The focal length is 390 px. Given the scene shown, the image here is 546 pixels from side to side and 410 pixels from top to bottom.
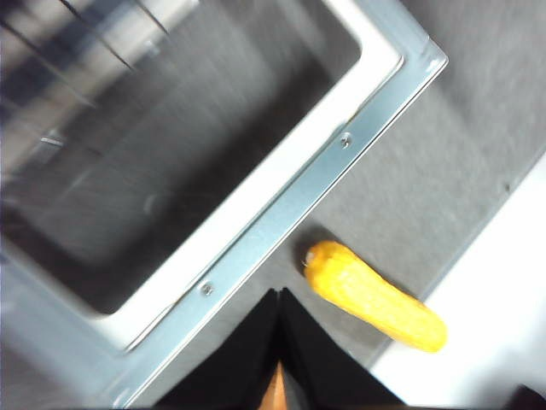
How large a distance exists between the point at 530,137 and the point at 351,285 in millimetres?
221

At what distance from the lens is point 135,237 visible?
25.7cm

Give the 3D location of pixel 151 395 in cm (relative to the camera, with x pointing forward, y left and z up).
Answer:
(26.8, 8.8, -13.1)

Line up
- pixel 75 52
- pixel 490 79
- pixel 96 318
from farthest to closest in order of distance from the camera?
pixel 490 79
pixel 75 52
pixel 96 318

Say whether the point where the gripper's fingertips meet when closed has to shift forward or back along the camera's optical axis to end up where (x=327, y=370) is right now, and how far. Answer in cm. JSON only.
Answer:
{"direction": "back", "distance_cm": 4.9}

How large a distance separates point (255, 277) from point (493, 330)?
226 mm

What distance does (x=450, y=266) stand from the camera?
332mm

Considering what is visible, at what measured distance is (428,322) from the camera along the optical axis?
0.306m

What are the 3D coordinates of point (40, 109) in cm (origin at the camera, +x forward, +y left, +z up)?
(23.7, 14.5, 5.8)

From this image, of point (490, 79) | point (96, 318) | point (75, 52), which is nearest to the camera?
point (96, 318)

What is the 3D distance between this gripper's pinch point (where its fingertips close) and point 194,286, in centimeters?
11.9

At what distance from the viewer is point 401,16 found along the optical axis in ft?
0.794

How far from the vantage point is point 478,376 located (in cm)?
34.6

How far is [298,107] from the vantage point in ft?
0.928

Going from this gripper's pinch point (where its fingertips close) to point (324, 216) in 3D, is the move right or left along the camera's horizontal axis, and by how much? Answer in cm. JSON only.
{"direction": "right", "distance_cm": 3.3}

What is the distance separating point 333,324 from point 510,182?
0.658 ft

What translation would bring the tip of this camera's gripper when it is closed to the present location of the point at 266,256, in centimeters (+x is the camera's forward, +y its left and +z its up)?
(11.2, 0.9, -0.1)

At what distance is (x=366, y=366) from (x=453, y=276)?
0.107 m

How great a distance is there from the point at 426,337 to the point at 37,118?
313mm

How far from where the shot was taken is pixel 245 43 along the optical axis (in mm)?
268

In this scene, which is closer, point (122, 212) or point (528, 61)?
point (122, 212)

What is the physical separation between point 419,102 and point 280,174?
148mm

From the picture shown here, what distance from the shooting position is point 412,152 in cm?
31.3

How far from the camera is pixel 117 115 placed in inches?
9.81

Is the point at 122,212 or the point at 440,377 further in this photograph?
the point at 440,377

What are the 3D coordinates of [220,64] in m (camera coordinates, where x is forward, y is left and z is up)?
(0.265, 0.040, 0.096)

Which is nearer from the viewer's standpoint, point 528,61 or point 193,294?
point 193,294
